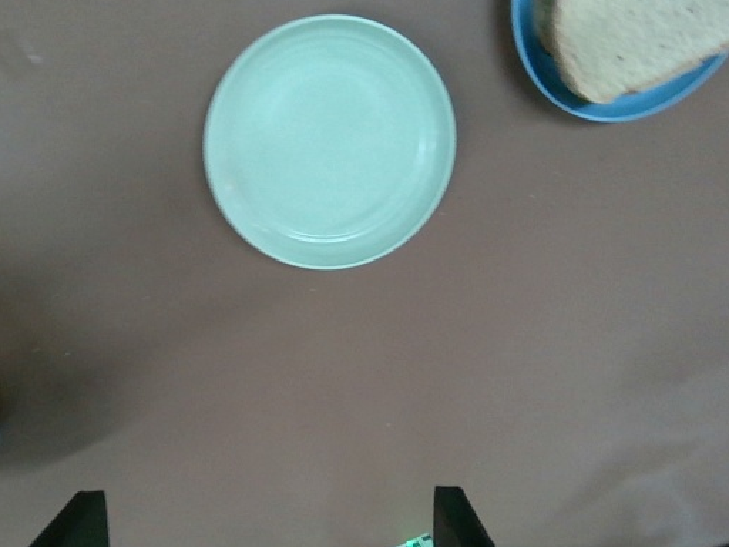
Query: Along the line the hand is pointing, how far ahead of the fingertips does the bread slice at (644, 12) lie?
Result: around 25.3 centimetres
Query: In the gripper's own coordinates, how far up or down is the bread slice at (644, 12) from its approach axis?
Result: 24.3 centimetres up
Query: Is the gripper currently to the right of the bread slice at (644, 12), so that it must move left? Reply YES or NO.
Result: NO
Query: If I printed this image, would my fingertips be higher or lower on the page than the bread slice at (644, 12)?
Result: lower
